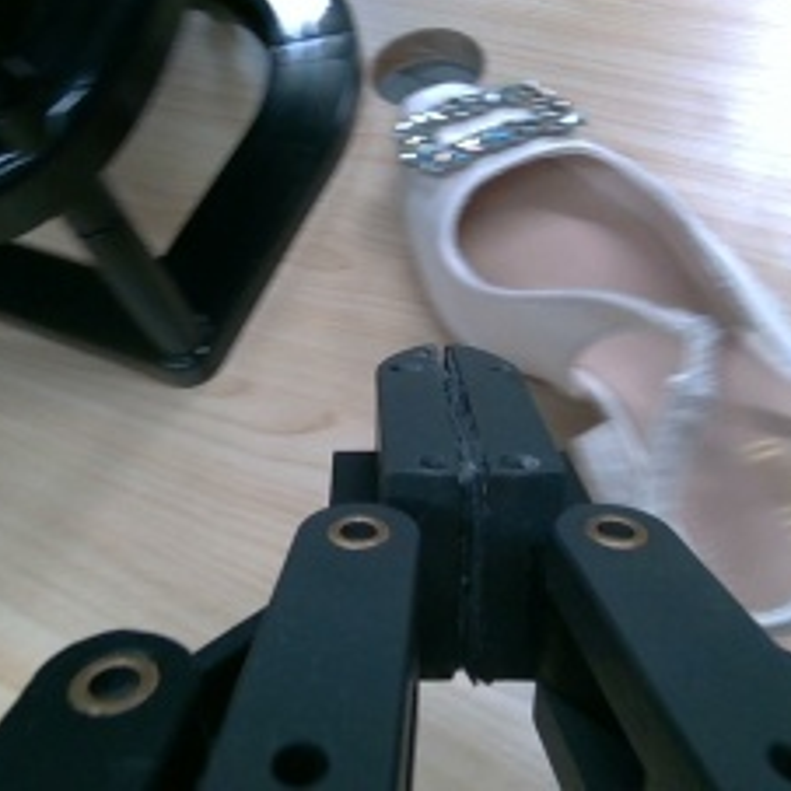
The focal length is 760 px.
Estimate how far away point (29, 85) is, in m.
0.166
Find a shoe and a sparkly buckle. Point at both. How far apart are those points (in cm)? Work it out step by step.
Shoe: pixel (614, 243), depth: about 23.9 cm
Sparkly buckle: pixel (547, 117), depth: about 24.5 cm
Difference across the image: about 4.6 cm
Depth difference = 24.5 - 23.9 = 0.6 cm
Total distance = sqrt(difference across the image^2 + depth difference^2) = sqrt(4.6^2 + 0.6^2) = 4.6 cm
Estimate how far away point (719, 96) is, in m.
0.292
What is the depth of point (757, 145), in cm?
27.7
